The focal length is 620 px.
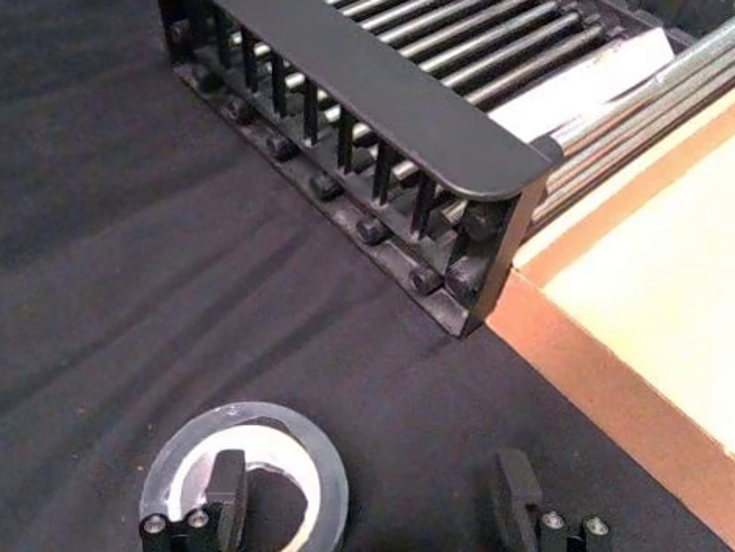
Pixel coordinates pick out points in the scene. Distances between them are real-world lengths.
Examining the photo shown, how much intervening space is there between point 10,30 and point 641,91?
0.335 meters

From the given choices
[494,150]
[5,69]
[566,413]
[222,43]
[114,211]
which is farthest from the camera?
[5,69]

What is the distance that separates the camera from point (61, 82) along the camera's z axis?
32.1 centimetres

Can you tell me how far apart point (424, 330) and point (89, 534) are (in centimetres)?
13.5

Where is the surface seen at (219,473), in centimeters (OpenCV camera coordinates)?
(-4.2, 5.5, 17.1)

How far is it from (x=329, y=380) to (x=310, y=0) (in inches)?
5.38

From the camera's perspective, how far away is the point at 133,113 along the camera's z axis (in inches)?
12.13

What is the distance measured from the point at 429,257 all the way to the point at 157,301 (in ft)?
0.355

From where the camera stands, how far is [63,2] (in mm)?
366

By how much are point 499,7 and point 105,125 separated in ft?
0.756

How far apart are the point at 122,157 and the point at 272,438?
0.171 meters

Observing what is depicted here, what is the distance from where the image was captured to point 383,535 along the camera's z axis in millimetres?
194

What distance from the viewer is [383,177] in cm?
24.0

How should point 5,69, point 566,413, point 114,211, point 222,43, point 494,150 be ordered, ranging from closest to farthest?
1. point 494,150
2. point 566,413
3. point 114,211
4. point 222,43
5. point 5,69

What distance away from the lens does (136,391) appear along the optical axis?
218 millimetres

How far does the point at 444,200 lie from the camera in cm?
27.2

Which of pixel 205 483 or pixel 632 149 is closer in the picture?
pixel 205 483

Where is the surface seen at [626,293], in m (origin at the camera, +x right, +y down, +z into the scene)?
(0.106, 0.007, 0.256)

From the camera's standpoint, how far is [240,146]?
0.298m

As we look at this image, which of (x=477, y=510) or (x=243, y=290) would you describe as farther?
(x=243, y=290)

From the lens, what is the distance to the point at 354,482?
20.3cm

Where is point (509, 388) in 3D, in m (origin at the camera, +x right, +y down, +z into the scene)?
(0.052, 0.041, 0.227)
